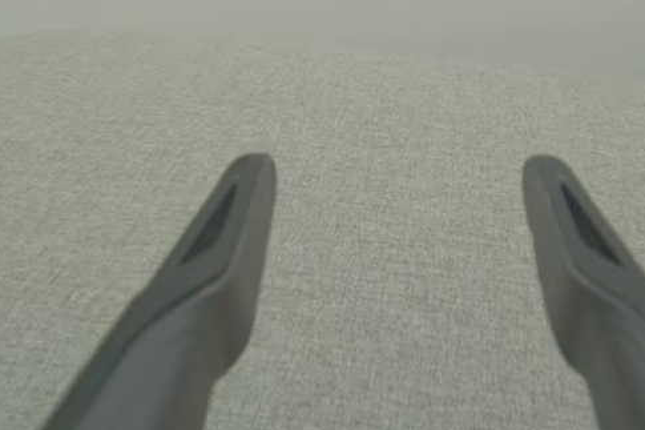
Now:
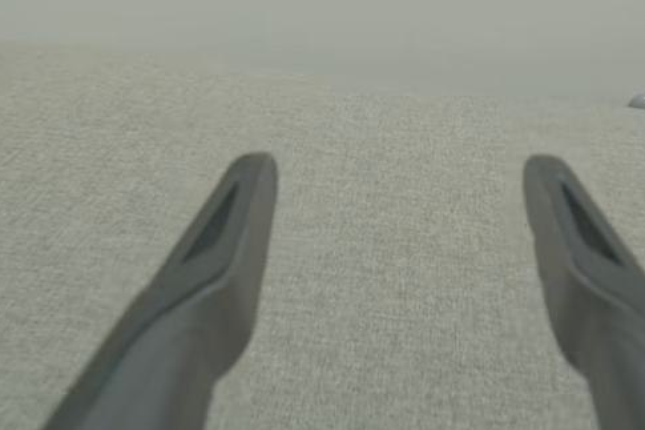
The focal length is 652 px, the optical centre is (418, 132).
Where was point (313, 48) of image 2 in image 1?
[391, 33]
